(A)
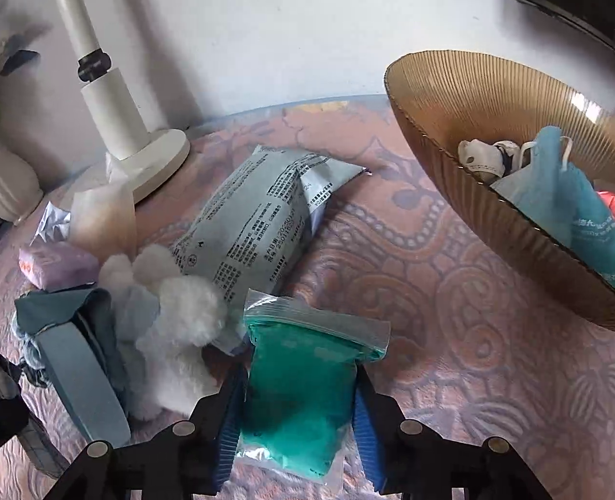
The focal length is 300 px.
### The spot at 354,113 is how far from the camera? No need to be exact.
270 millimeters.

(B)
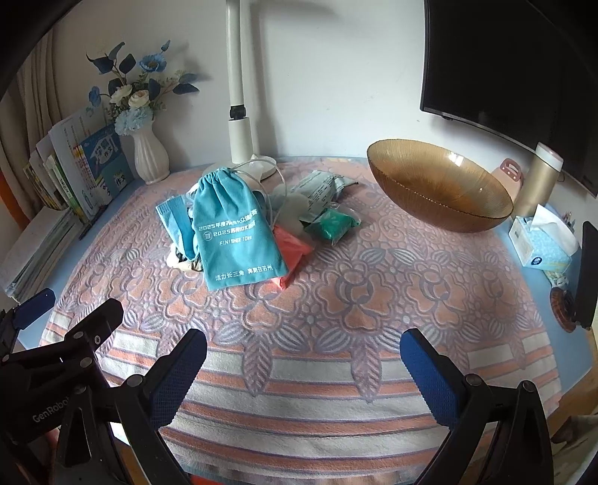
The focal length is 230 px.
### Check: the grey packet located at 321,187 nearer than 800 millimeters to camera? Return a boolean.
True

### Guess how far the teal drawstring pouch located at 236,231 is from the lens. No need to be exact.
228 millimeters.

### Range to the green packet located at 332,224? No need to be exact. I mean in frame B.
279 millimeters.

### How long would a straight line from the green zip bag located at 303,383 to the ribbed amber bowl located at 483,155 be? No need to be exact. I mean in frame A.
177 millimeters.

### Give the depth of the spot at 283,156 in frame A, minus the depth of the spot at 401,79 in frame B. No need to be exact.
-168 millimeters.

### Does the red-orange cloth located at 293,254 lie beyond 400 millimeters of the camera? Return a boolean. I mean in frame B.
False

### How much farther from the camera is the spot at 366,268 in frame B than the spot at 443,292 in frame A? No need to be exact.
122 millimeters.

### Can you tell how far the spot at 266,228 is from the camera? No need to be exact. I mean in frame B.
213 millimeters.

